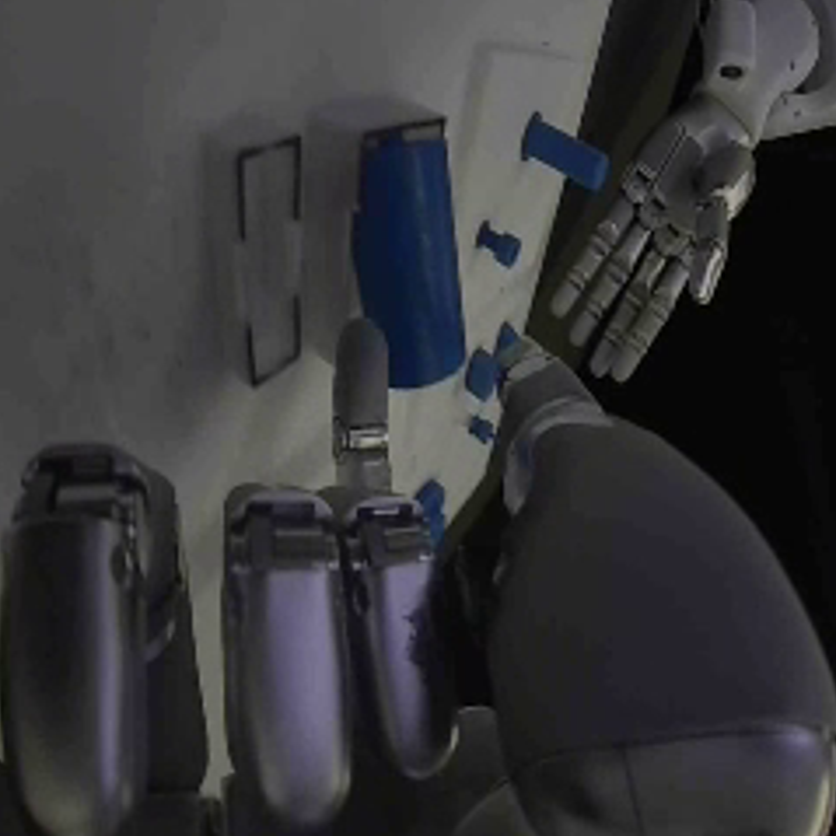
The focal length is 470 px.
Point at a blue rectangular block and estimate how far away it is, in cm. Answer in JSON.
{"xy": [414, 246], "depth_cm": 12.5}
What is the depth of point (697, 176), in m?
0.312
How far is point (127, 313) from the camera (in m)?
0.090
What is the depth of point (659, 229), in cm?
33.7
